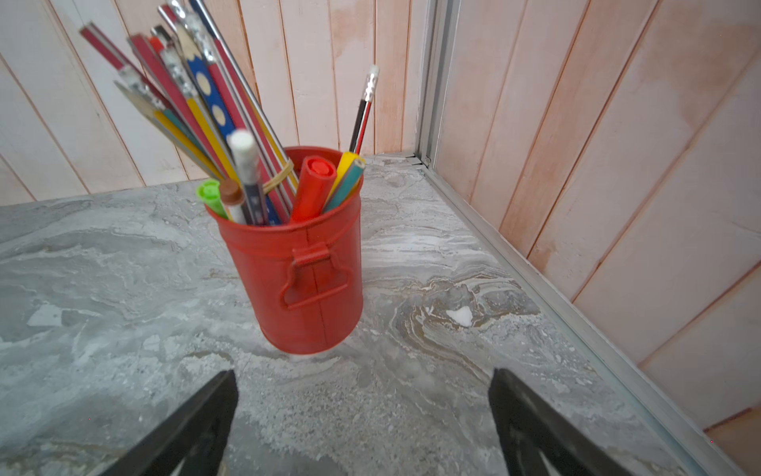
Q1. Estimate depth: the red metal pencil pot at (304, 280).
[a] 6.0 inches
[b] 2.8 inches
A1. a

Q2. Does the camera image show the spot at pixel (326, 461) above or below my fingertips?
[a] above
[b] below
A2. b

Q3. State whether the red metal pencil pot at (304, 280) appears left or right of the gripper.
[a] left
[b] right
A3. a

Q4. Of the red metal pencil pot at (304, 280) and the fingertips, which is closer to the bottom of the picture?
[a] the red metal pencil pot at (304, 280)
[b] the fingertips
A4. b

